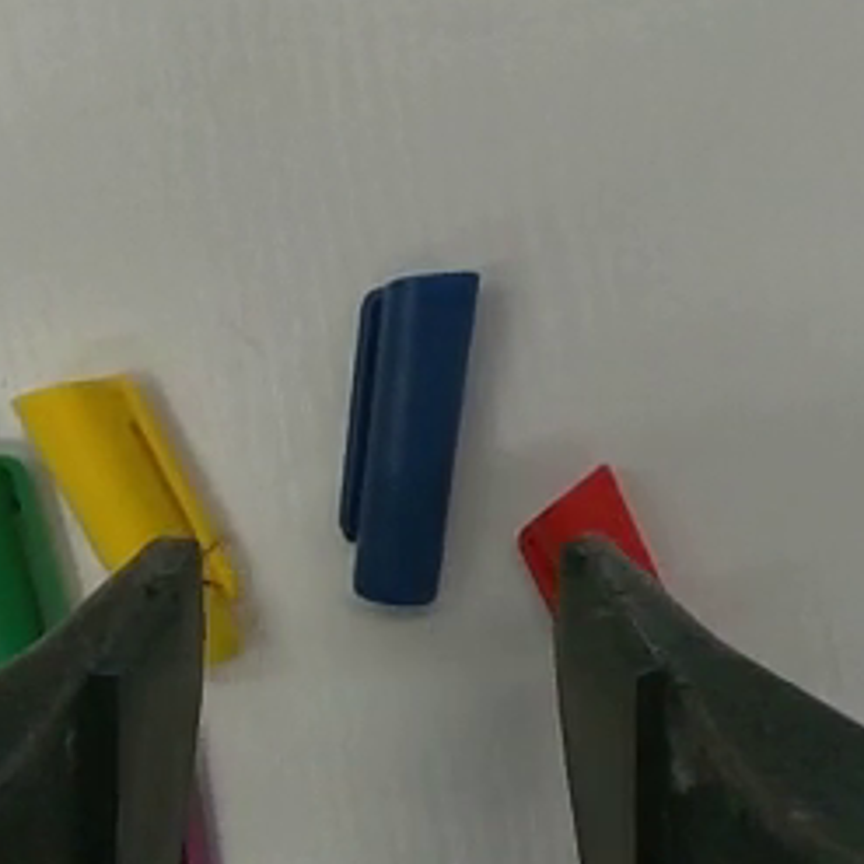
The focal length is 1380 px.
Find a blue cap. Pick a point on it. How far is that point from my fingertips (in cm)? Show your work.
Where the fingertips would meet: pixel (376, 567), depth ≈ 15.0 cm
Blue cap: pixel (414, 330), depth ≈ 16.8 cm
Ahead = object depth - fingertip depth = 16.8 - 15.0 = 1.8 cm
Right of the fingertips ≈ 0.4 cm
Down from the fingertips ≈ -2.7 cm
Straight-line distance = √(ahead² + right² + down²) = √(1.8² + 0.4² + (-2.7)²) = 3.3 cm
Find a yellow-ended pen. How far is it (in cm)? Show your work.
Position in the image: (96, 428)
Edges: (91, 546), (191, 488)
Apparent size = √((191 - 91)² + (546 - 488)²) = 116 px
Actual size ≈ 1.5 cm
Depth = focal length · actual size / apparent size = 1380 · 1.5 / 116 = 17.8 cm
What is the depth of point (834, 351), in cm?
17.1
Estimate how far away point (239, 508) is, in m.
0.180
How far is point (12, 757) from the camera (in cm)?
8.7
